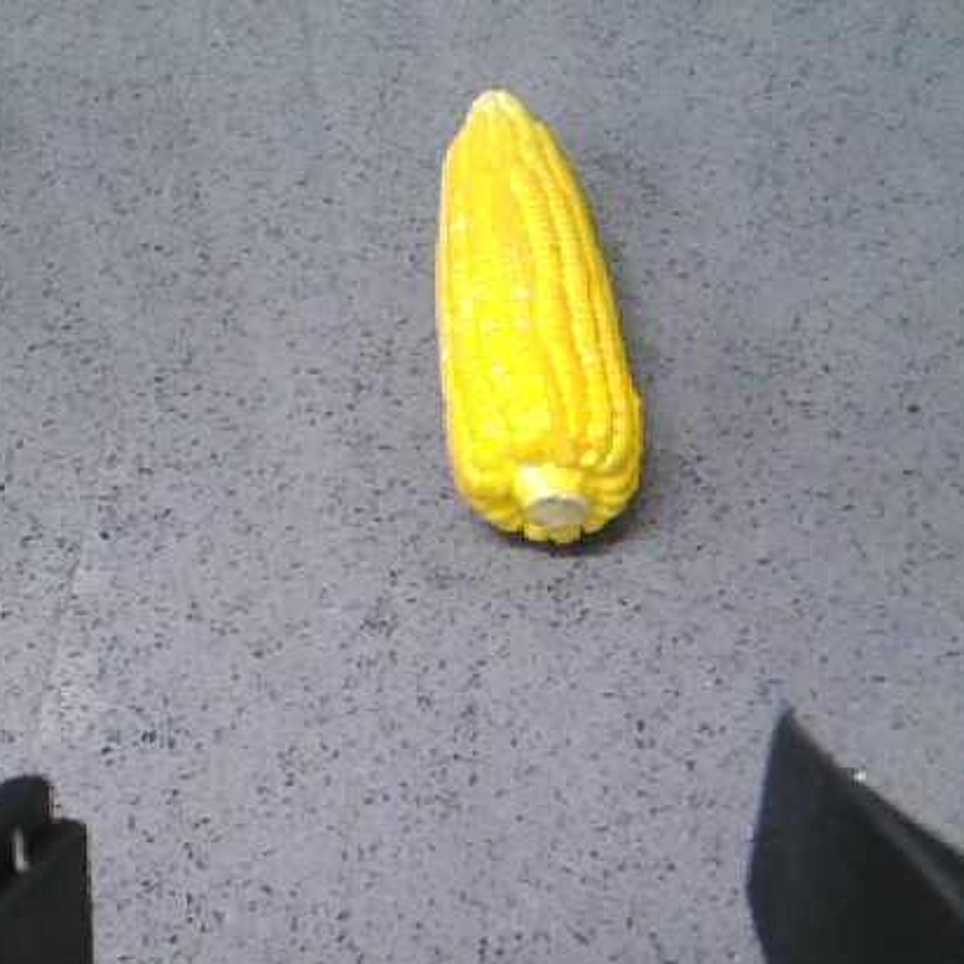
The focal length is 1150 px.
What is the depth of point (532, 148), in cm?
35.6
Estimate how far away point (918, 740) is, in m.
0.276
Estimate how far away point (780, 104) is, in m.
0.428
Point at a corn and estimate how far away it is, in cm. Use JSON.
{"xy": [546, 427], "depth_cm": 28.3}
